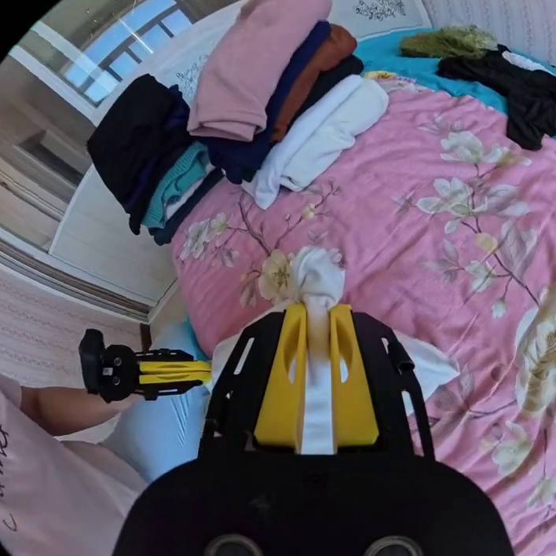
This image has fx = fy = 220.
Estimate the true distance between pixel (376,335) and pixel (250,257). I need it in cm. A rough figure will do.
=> 29 cm
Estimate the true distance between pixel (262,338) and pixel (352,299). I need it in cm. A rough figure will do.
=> 18 cm
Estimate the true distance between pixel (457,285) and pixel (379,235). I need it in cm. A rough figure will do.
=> 11 cm
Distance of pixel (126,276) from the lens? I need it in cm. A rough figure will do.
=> 123 cm
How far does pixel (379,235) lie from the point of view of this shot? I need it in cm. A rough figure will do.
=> 26 cm
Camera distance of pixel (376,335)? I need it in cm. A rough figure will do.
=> 9 cm
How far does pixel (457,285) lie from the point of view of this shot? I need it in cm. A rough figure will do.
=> 19 cm
